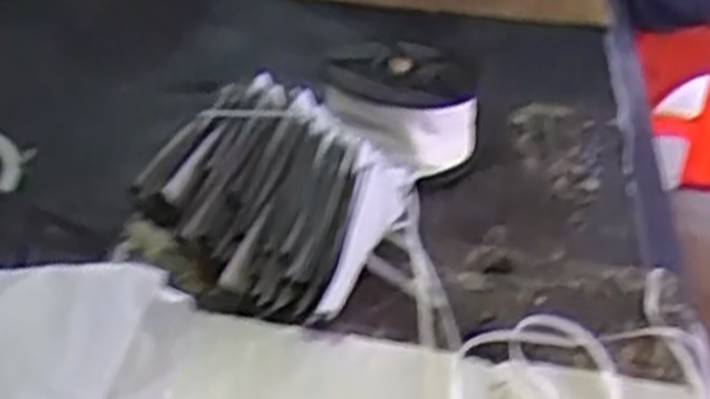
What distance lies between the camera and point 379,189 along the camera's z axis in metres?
0.48

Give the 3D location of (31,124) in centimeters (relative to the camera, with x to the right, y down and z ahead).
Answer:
(-23.3, -5.4, 73.2)

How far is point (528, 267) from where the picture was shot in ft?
1.75

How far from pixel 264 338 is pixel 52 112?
1.112 ft

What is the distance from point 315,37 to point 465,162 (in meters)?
0.23

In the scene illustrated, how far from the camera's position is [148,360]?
0.37 m

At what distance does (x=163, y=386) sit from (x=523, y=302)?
0.668 feet

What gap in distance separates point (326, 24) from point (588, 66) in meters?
0.24

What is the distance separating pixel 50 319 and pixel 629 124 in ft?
1.66

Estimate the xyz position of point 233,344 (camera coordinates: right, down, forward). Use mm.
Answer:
(-55, 66, 457)

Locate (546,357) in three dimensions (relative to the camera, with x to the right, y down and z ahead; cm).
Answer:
(8.9, 7.4, 46.9)

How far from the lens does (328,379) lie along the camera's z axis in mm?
444

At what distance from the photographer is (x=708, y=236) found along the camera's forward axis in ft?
3.50

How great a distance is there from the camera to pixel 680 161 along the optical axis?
2.03 metres

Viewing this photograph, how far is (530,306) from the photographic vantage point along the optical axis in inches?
19.88

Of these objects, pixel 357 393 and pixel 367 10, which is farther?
pixel 367 10

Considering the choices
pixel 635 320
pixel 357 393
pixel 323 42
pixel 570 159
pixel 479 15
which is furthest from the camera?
pixel 479 15

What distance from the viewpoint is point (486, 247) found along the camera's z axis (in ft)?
1.78

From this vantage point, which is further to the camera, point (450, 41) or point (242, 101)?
point (450, 41)

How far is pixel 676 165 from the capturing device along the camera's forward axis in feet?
6.69

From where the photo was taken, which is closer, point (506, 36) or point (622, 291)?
point (622, 291)

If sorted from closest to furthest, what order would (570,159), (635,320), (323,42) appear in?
1. (635,320)
2. (570,159)
3. (323,42)
